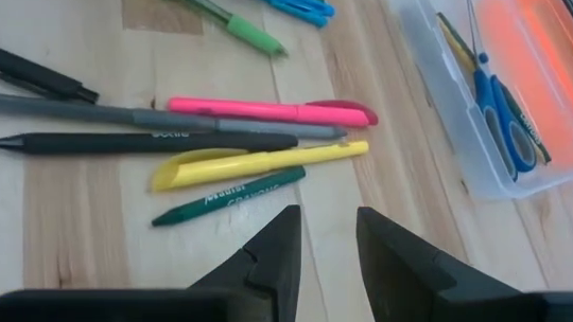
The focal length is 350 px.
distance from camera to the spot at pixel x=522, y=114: 32 cm
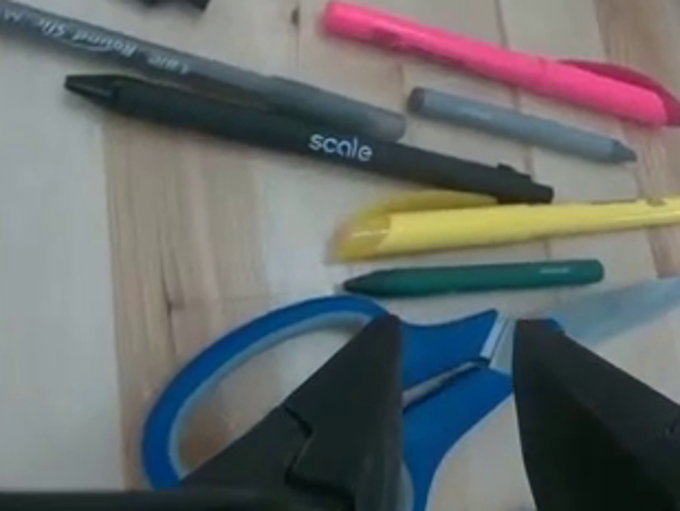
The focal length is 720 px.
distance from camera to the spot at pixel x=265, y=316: 18 cm
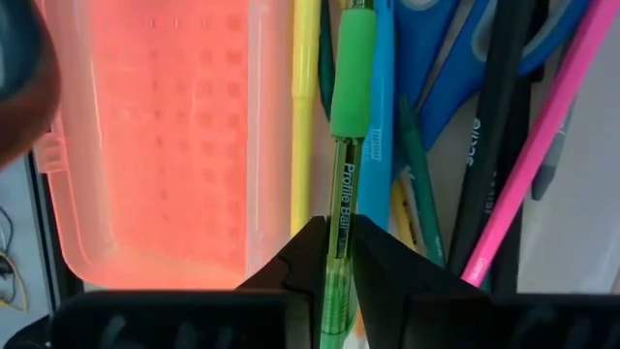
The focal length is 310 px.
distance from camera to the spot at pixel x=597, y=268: 13 cm
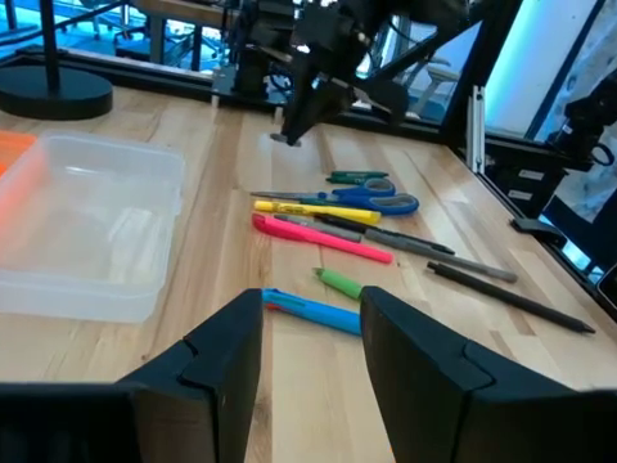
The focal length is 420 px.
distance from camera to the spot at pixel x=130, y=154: 41 cm
